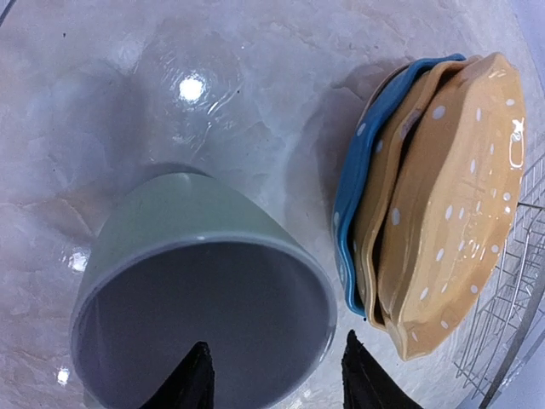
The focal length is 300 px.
* **sideways alignment to the small light-blue bowl seen at (356, 164):** Right: 0.04 m.
* **planar TCP move to the orange white-dotted scalloped plate seen at (451, 212):** Right: 0.10 m; up: 0.02 m.
* **tool-frame up/down offset to the small light-blue bowl seen at (356, 164):** Up: 0.04 m.
